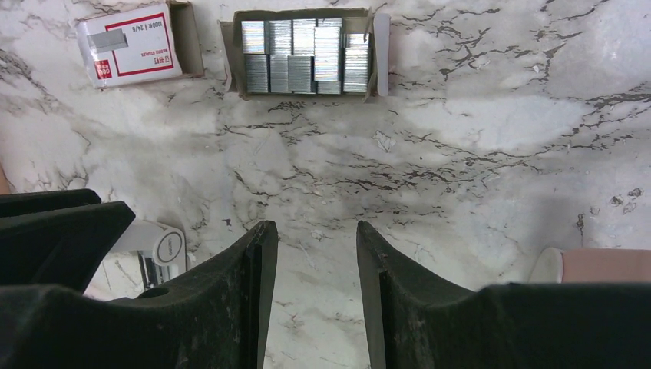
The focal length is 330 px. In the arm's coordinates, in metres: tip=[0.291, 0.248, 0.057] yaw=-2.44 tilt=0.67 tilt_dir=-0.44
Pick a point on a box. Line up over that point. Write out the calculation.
Box: at (139, 42)
Going straight down, the gripper lands at: (342, 200)
Gap right in the image ≈ -0.107 m
Gap up in the image ≈ 0.087 m
Image right, in the arm's axes = (cos(yaw), sin(yaw)) = (cos(-2.44), sin(-2.44)) = (-0.764, -0.645)
Image up, in the arm's axes = (-sin(yaw), cos(yaw)) = (0.645, -0.764)
Move = gap right × image right + gap up × image up = -0.107 × (-0.764, -0.645) + 0.087 × (0.645, -0.764) = (0.138, 0.003) m
Goal = tip + move = (0.291, 0.248) + (0.138, 0.003) = (0.429, 0.251) m
Length of the move = √(0.138² + 0.003²) = 0.138 m
Lined up before the move (within 0.02 m)? 0.138 ≥ 0.02, so no
